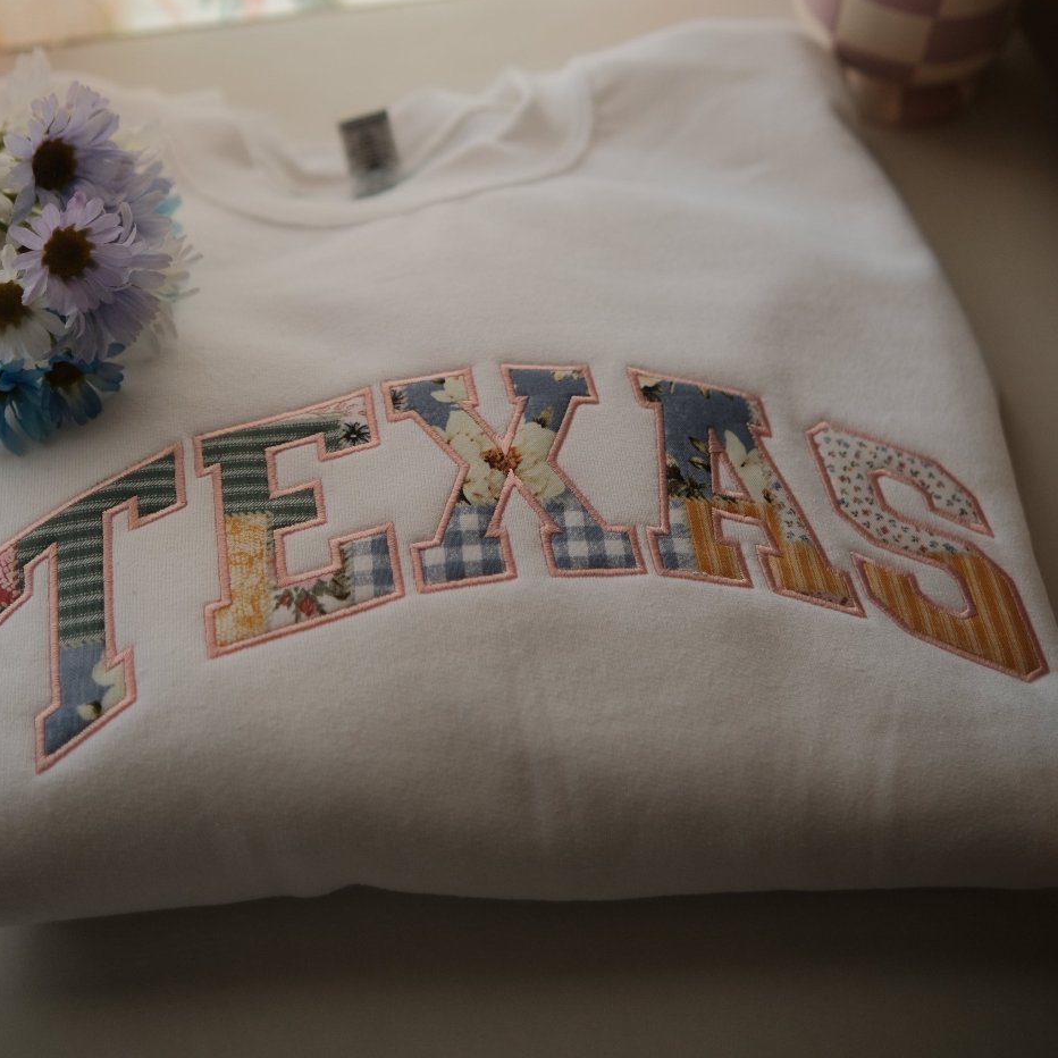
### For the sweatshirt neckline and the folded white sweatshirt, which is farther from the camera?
The sweatshirt neckline.

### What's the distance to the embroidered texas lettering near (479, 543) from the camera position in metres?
0.592 meters.

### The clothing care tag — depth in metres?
0.724 meters.

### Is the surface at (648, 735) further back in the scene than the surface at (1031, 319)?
No.

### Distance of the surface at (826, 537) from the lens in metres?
0.608 meters.

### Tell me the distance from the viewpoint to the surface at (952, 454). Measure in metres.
0.636 meters.

